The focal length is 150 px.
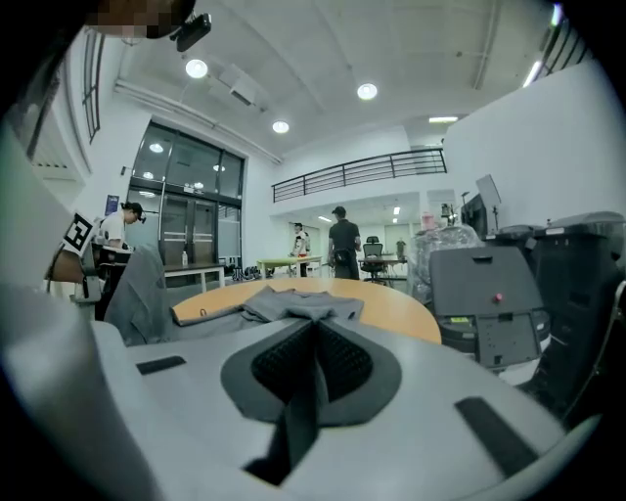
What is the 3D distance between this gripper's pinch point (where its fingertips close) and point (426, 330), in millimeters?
408

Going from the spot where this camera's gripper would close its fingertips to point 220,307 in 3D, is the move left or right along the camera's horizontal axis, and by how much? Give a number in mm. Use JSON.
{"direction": "left", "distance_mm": 362}

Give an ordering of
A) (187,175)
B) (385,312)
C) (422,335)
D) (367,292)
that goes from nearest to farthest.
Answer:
(422,335)
(385,312)
(367,292)
(187,175)

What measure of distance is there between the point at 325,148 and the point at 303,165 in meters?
1.044

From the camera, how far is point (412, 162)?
11.305ft

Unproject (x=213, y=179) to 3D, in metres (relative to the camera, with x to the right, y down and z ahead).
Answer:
(-3.366, -2.153, 4.075)

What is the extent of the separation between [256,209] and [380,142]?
4.841 metres

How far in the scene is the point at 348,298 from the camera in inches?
21.87

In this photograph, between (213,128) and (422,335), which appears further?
(213,128)

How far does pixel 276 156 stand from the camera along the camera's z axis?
5.551 meters

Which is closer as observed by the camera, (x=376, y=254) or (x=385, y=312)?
(x=385, y=312)

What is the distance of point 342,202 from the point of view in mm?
4433

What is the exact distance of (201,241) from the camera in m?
3.731

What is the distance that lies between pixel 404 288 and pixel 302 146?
5.957 m

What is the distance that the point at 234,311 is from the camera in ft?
1.473

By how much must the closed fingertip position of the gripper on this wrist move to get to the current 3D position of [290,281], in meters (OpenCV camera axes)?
(-0.160, 0.194, 0.865)

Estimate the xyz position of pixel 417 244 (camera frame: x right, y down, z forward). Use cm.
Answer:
(81.6, -0.4, 105.2)

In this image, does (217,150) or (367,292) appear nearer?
(367,292)

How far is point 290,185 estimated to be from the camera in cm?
542.3

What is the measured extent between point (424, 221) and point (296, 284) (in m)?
1.206

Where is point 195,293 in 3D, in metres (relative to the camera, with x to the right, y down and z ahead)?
(-2.733, 1.098, 2.712)

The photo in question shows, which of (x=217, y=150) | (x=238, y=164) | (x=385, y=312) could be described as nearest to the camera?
(x=385, y=312)

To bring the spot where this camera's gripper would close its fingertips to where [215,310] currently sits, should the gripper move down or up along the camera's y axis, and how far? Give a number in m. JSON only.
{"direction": "down", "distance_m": 0.191}

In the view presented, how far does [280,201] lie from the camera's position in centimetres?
567.8

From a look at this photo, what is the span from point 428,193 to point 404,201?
88.7 centimetres

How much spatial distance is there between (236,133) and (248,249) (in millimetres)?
3976

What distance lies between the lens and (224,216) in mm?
4433
